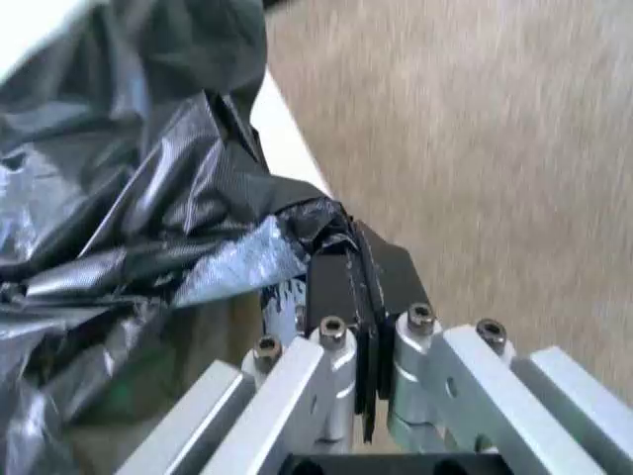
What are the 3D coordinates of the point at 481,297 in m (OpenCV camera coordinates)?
(0.171, 0.044, 0.324)

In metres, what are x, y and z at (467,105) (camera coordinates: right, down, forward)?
(0.176, -0.114, 0.363)

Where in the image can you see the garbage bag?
(130,168)

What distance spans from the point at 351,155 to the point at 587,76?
25.0 cm

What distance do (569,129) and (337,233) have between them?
0.324m

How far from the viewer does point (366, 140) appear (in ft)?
1.323

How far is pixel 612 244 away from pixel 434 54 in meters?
0.235

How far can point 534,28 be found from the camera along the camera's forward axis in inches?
13.82

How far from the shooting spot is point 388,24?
419mm

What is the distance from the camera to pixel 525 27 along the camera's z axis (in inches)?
13.96

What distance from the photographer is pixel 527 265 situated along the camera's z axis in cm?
31.4

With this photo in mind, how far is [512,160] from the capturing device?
336 mm

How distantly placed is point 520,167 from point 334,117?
223 mm

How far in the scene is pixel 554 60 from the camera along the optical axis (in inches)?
13.30

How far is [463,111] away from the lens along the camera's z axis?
36.4 centimetres

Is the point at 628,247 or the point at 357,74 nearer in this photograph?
the point at 628,247

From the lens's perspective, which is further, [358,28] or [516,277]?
[358,28]

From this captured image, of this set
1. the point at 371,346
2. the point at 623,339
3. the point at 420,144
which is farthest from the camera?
the point at 420,144
